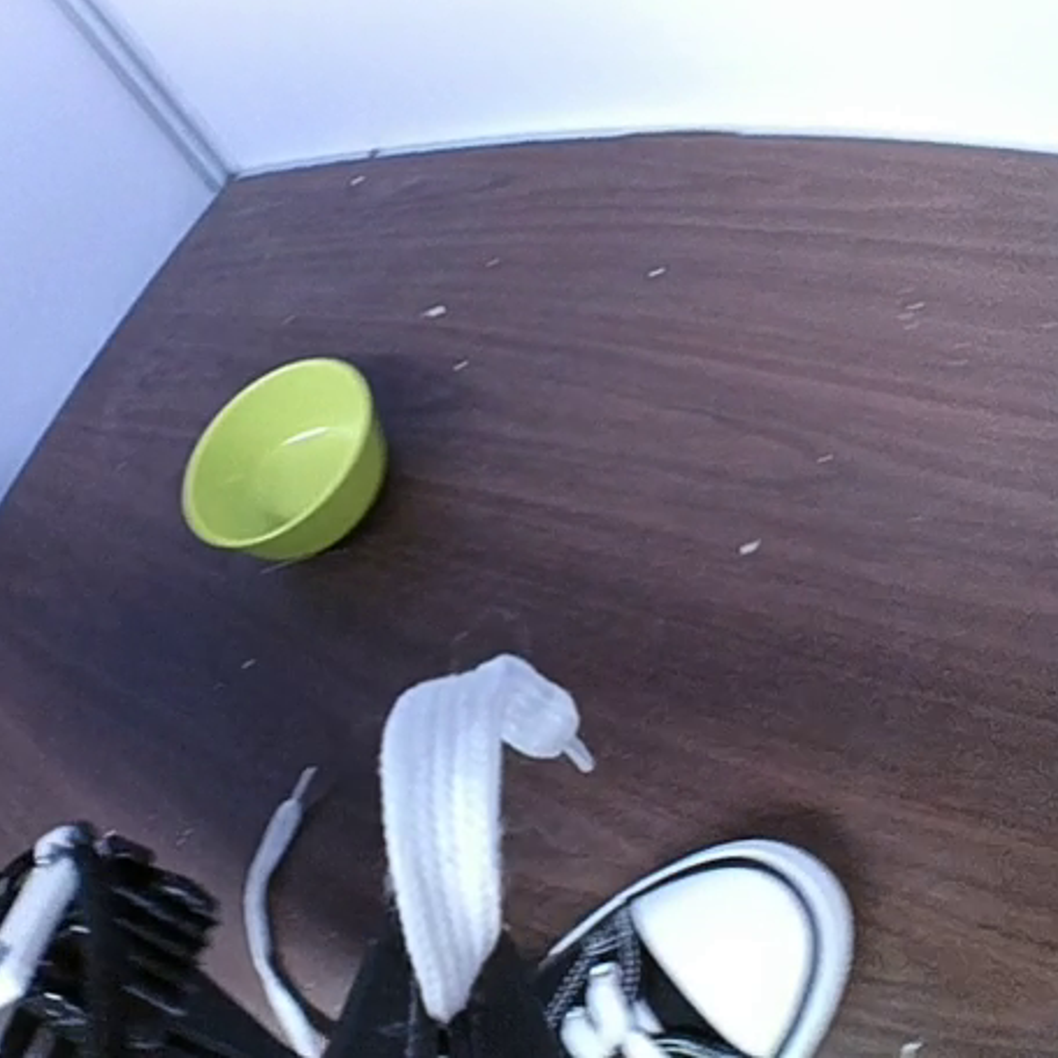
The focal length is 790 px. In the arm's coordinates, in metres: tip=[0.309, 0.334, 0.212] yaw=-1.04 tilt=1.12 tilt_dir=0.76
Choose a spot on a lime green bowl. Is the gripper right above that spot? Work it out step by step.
Lime green bowl: at (286, 467)
Where the gripper would land: (671, 955)
Gap right in the image ≈ -0.176 m
Gap up in the image ≈ 0.269 m
Image right, in the arm's axes = (cos(yaw), sin(yaw)) = (cos(-1.04), sin(-1.04)) = (0.506, -0.862)
Image up, in the arm's axes = (-sin(yaw), cos(yaw)) = (0.862, 0.506)
Move = gap right × image right + gap up × image up = -0.176 × (0.506, -0.862) + 0.269 × (0.862, 0.506) = (0.143, 0.288) m
Target = tip + move = (0.309, 0.334) + (0.143, 0.288) = (0.452, 0.622) m
Distance to move = √(0.143² + 0.288²) = 0.322 m
Lined up (within 0.02 m)? 0.322 ≥ 0.02, so no
